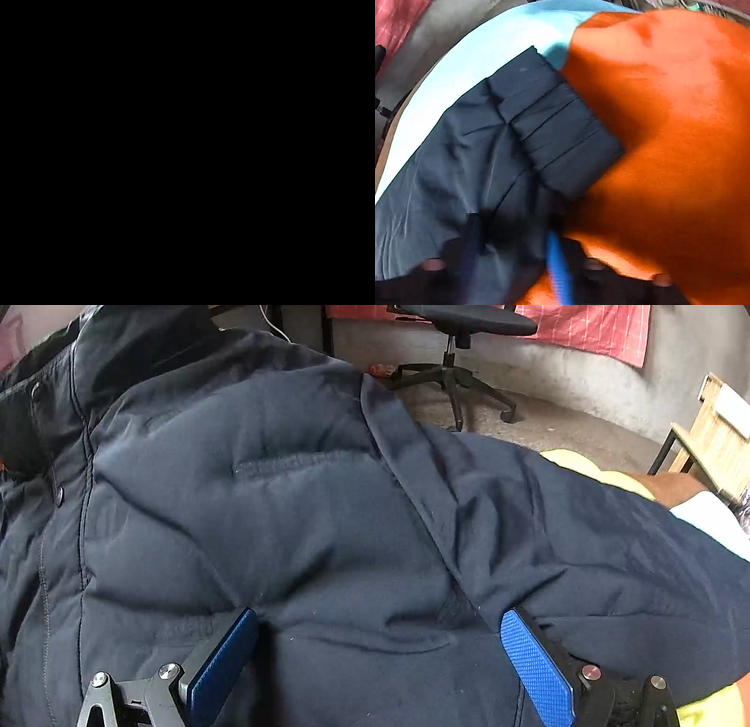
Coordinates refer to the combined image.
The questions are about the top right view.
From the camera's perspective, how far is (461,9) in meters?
1.30

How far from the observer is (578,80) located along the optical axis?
0.495 feet

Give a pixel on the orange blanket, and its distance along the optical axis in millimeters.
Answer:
[687,143], 106 millimeters

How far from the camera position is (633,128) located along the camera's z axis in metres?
0.12

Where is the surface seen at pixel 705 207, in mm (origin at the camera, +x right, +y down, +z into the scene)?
(67, 23, 91)

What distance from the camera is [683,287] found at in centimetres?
7.9

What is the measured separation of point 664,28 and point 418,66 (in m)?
1.60

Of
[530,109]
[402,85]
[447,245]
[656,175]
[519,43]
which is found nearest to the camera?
[447,245]

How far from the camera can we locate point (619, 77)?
139mm

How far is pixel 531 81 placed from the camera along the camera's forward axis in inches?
5.44

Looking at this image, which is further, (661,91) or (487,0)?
(487,0)

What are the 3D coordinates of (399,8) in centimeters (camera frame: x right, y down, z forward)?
(-93.8, -92.1, 98.8)

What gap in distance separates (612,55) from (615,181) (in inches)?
3.43

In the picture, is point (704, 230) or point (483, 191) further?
point (483, 191)

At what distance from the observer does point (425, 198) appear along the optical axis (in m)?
0.13

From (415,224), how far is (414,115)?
0.15 metres

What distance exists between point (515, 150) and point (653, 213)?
0.244 feet

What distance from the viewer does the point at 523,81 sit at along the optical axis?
0.460ft
